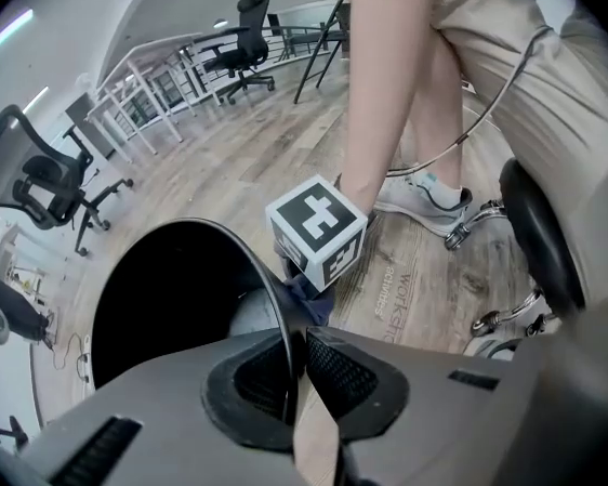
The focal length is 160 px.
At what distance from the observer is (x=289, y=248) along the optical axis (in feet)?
0.508

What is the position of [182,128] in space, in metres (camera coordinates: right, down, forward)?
(-1.229, -1.183, 1.231)

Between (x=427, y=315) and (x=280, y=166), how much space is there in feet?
1.972

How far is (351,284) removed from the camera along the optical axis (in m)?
0.322

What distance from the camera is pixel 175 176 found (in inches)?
27.22

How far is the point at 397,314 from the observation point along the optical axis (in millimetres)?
278

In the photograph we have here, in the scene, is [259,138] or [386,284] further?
[259,138]

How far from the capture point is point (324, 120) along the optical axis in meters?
0.687

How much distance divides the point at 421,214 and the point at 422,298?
7.37 inches

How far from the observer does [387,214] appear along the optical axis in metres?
0.387

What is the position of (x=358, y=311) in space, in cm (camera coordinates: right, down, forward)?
(10.7, 13.2, 29.5)

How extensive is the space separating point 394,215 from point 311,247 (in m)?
0.348

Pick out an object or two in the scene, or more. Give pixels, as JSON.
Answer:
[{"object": "thin wall", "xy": [273, 285]}]

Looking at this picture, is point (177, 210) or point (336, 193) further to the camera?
point (177, 210)

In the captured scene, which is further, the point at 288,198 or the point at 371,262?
the point at 371,262

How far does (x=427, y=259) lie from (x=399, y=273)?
81 millimetres

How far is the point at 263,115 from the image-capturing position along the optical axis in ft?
2.808

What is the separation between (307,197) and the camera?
0.141 metres
